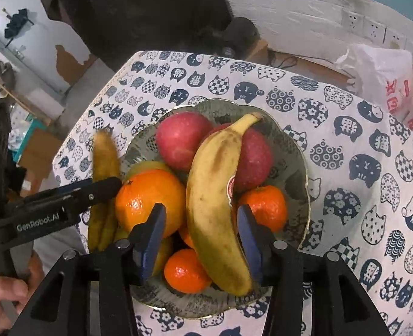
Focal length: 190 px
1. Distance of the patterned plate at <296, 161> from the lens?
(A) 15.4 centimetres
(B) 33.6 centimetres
(A)
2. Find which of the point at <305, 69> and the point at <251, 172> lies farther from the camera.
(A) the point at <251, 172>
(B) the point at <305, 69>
(B)
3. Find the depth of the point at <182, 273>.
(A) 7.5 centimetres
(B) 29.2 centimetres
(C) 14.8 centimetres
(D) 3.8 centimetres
(C)
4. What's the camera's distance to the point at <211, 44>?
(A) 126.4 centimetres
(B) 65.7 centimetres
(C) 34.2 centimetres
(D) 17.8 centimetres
(B)
